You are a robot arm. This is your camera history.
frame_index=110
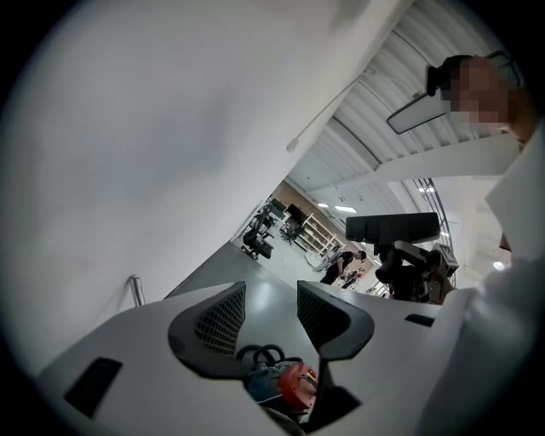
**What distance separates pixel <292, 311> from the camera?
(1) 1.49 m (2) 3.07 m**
(1) 1.49 m

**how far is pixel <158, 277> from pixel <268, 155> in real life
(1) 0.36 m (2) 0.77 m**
(2) 0.77 m

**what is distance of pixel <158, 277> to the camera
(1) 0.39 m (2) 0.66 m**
(1) 0.39 m

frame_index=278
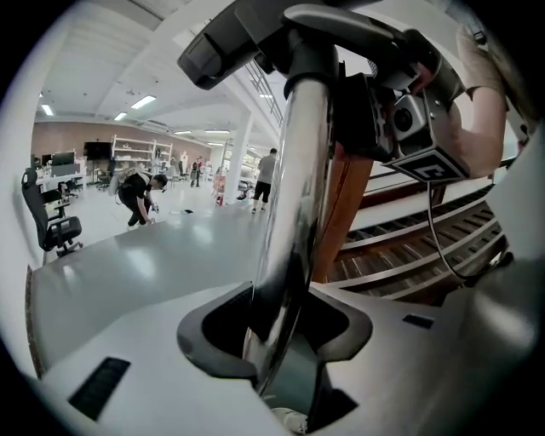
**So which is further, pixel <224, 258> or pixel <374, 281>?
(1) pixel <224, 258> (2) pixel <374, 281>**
(1) pixel <224, 258>

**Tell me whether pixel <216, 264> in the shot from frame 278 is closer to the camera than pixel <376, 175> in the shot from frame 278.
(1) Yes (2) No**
(1) Yes

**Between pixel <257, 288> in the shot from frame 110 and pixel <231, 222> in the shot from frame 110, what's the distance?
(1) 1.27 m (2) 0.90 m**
(2) 0.90 m

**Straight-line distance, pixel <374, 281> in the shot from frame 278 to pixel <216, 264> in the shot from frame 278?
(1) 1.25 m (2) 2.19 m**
(1) 1.25 m

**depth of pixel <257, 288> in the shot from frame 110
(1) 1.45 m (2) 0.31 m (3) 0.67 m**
(1) 1.45 m

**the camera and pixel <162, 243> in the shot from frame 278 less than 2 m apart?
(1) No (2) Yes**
(2) Yes

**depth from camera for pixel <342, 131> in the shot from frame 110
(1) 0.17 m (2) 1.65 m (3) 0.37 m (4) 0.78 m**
(2) 1.65 m

